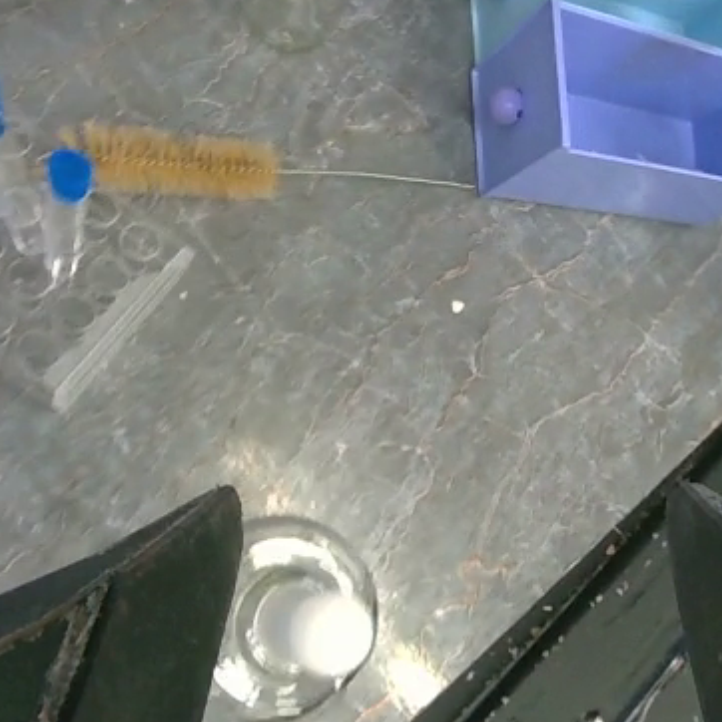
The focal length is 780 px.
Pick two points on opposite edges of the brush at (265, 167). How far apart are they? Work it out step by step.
Real span ≈ 2.4 cm
Edges: (263, 197), (268, 144)
Span in pixels = √((268 - 263)² + (197 - 144)²) = 53 px
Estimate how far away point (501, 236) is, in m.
0.424
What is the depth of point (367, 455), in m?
0.369
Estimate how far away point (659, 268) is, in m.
0.480
